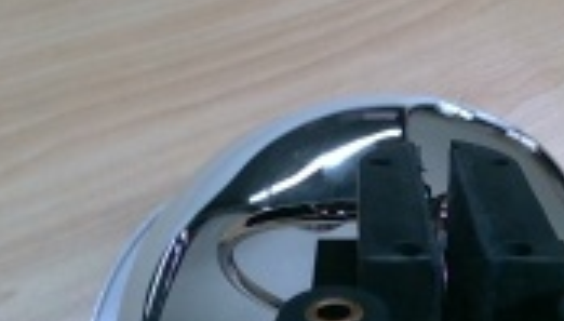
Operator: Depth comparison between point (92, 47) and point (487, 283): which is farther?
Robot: point (92, 47)
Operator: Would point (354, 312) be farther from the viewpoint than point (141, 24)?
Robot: no
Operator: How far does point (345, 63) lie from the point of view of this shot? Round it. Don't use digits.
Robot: thirty-three centimetres
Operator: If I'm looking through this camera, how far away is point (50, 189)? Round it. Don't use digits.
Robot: twenty-nine centimetres
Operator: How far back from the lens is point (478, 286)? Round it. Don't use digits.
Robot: eight centimetres
